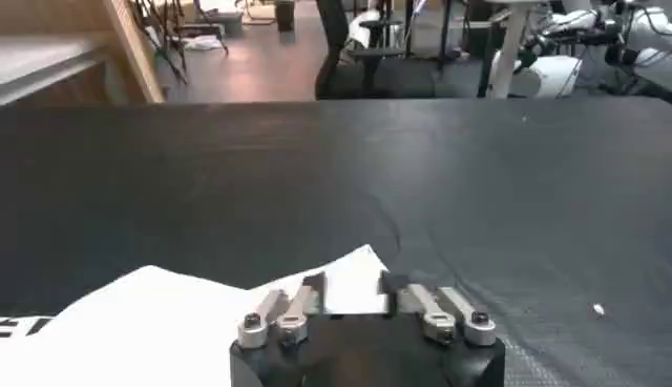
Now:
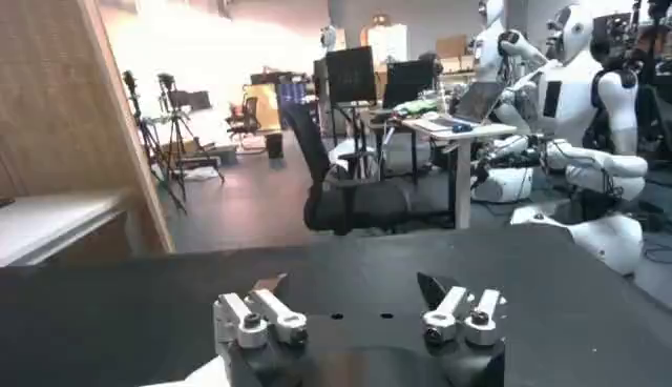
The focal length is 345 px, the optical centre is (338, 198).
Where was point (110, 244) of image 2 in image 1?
[90, 102]
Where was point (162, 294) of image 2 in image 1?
[124, 149]
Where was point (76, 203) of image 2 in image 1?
[38, 45]
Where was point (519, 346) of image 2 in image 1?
[660, 258]
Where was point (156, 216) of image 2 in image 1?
[141, 71]
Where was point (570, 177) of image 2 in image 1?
[643, 66]
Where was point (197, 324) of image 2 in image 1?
[165, 188]
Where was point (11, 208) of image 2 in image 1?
out of view
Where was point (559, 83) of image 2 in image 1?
out of view
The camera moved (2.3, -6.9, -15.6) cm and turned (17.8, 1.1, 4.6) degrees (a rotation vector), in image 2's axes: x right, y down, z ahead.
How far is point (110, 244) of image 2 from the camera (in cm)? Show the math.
Same point in image 1: (90, 102)
Lens distortion: small
Corrected for the turn = (90, 102) rotated by (-17.8, -1.1, -4.6) degrees = (84, 231)
Shift in x = 84 − 110 = -26 px
Pixels from centre = 84 − 338 = -254 px
Depth = (focal length × move right − pixels from centre × move ahead) / shift = (345 × 2.3 − (-254) × (-15.6)) / (-26) = (793.5 − 3962.4) / (-26) = -3168.9 / (-26) = 121.9 cm
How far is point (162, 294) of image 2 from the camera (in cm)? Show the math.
Same point in image 1: (124, 149)
Lens distortion: small
Corrected for the turn = (124, 149) rotated by (-17.8, -1.1, -4.6) degrees = (113, 275)
Shift in x = 113 − 162 = -49 px
Pixels from centre = 113 − 338 = -225 px
Depth = (focal length × move right − pixels from centre × move ahead) / shift = (345 × 2.3 − (-225) × (-15.6)) / (-49) = (793.5 − 3510) / (-49) = -2716.5 / (-49) = 55.4 cm
